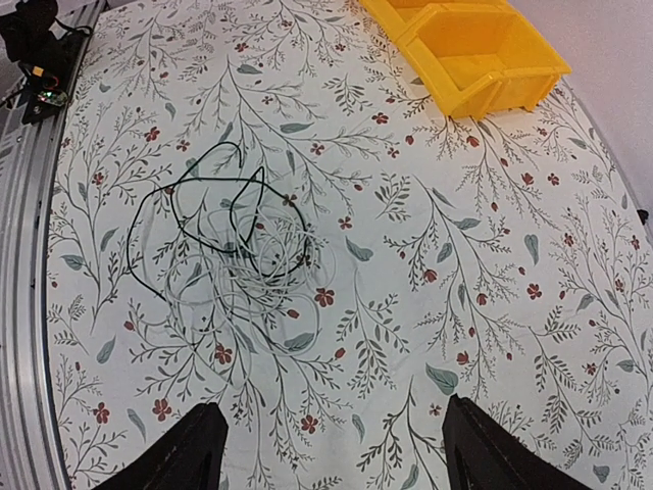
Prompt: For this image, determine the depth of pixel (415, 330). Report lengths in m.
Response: 0.276 meters

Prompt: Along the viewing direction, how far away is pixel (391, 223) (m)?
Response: 0.309 meters

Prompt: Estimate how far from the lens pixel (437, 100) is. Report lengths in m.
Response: 0.336 meters

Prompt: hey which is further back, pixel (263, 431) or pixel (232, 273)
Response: Pixel (232, 273)

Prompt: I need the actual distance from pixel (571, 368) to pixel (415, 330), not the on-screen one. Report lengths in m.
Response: 0.171 meters

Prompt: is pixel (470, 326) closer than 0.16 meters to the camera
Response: No

